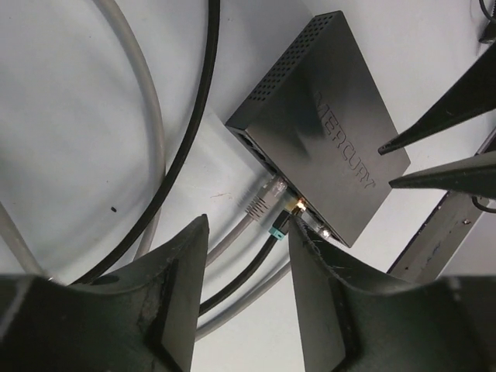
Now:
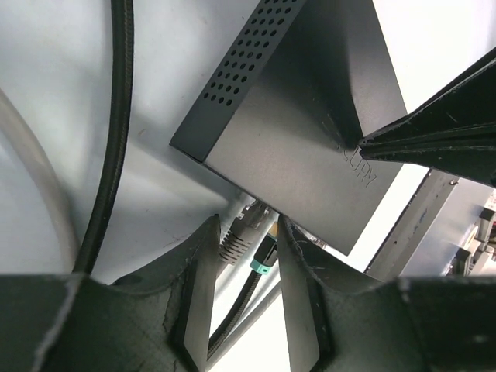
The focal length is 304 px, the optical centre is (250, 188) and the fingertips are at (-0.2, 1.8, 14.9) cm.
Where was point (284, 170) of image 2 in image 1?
[297, 154]
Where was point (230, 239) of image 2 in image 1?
[256, 200]
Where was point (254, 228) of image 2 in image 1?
[274, 195]
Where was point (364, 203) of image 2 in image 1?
[363, 202]
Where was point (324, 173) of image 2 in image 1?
[328, 166]
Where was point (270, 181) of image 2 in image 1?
[286, 159]
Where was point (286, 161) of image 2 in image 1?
[298, 147]
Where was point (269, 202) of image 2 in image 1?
[286, 176]
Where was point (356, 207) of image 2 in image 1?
[357, 204]
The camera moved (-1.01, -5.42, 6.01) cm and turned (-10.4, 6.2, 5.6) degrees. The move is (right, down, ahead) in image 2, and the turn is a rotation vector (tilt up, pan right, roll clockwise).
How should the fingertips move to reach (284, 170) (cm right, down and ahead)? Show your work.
Same point in image 1: (297, 154)
Lens distortion: small
Corrected for the turn = (297, 154) rotated by (10.4, -6.2, -5.6) degrees = (258, 94)
Parallax in y = 94 - 170 = -76 px
Pixels from centre = 94 - 188 = -94 px
Depth = (focal length * move down - pixels from centre * move ahead) / parallax = (304 * (-5.42) - (-94) * 6.01) / (-76) = (-1647.68 - (-564.94)) / (-76) = -1082.74 / (-76) = 14.2 cm
Right of the camera = (x - centre x) * depth / focal length = (284 - 250) * 14.2 / 304 = 1.6 cm
Down from the camera = (y - centre y) * depth / focal length = (170 - 188) * 14.2 / 304 = -0.8 cm
Offset = (right, down, depth) - fingertips = (1.6, -0.8, 14.2) - (-0.2, 1.8, 14.9) = (1.8, -2.6, -0.7) cm
Between the fingers? no
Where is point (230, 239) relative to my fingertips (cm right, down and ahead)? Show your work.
Same point in image 1: (256, 200)
Lens distortion: small
Corrected for the turn = (256, 200) rotated by (10.4, -6.2, -5.6) degrees = (221, 145)
Parallax in y = 145 - 239 = -94 px
Pixels from centre = 145 - 188 = -43 px
Depth = (focal length * move down - pixels from centre * move ahead) / parallax = (304 * (-5.42) - (-43) * 6.01) / (-94) = (-1647.68 - (-258.43)) / (-94) = -1389.25 / (-94) = 14.8 cm
Right of the camera = (x - centre x) * depth / focal length = (230 - 250) * 14.8 / 304 = -1.0 cm
Down from the camera = (y - centre y) * depth / focal length = (239 - 188) * 14.8 / 304 = 2.5 cm
Offset = (right, down, depth) - fingertips = (-1.0, 2.5, 14.8) - (-0.2, 1.8, 14.9) = (-0.8, 0.7, -0.1) cm
Between the fingers? yes
